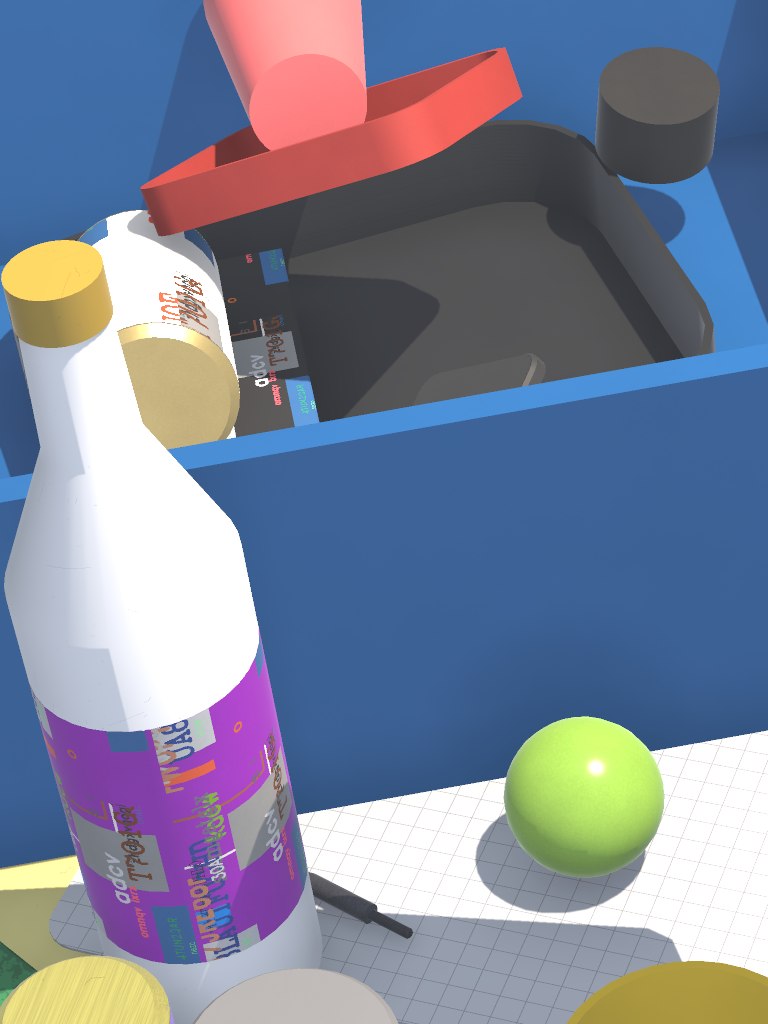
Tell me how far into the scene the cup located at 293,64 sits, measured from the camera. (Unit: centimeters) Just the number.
122.1

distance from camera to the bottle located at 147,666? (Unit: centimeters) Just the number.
92.3

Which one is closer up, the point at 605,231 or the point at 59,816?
point at 59,816

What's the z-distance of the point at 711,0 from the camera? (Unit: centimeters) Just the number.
136.5

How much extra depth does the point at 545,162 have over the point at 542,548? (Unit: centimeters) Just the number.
32.3

